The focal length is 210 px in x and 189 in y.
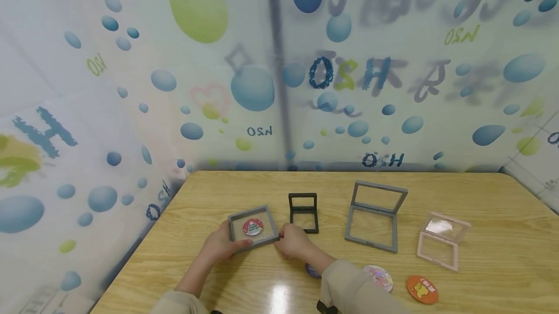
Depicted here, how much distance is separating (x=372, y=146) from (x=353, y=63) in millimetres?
285

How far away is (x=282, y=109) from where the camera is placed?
588 millimetres

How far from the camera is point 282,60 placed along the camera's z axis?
501 millimetres

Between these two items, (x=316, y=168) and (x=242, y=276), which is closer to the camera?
(x=242, y=276)

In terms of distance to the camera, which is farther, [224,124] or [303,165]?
[303,165]

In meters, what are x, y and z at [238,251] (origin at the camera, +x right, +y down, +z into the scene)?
(-0.098, 0.225, 0.443)

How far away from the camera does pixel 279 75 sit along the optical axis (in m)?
0.52

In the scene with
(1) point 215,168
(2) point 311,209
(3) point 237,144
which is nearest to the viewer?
(2) point 311,209

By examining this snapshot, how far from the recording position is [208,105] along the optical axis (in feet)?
1.97

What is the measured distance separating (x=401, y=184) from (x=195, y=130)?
646 millimetres

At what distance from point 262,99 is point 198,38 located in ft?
0.70

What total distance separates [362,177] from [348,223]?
196 mm

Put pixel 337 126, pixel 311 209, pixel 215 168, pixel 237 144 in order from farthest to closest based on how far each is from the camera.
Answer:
1. pixel 215 168
2. pixel 237 144
3. pixel 337 126
4. pixel 311 209

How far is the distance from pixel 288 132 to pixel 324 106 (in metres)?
0.14

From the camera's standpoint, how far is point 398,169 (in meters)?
0.68

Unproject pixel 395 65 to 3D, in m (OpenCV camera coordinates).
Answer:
(0.264, -0.241, 0.490)

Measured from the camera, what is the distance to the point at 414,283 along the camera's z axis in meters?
0.39

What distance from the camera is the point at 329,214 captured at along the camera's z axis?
1.769 ft

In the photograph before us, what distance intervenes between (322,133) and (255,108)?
219mm

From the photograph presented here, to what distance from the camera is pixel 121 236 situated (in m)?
0.46

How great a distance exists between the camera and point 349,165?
27.73 inches

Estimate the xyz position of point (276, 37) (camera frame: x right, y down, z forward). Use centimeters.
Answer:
(-1.6, -30.1, 47.1)

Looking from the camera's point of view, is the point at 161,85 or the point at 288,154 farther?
the point at 288,154
